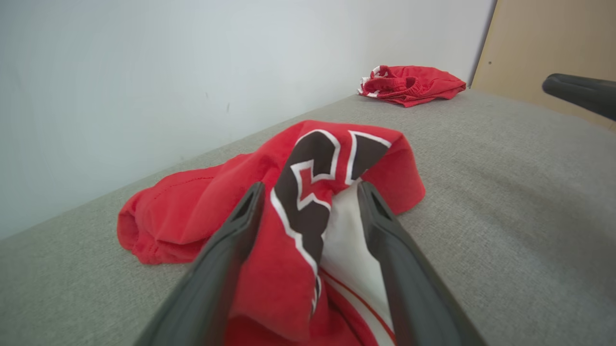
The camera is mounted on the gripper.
What depth does the camera see the surface at (509, 165) at (centimetres)?
26.7 cm
How far does the surface at (522, 325) lie from the point of view of this shot (centimetres)?
13.8 cm
If I'm looking through this camera, how far away is the surface at (44, 120) (centimetres)?
30.7 cm
Report the depth value at the surface at (126, 143). (Unit: centimetres)
38.2 cm
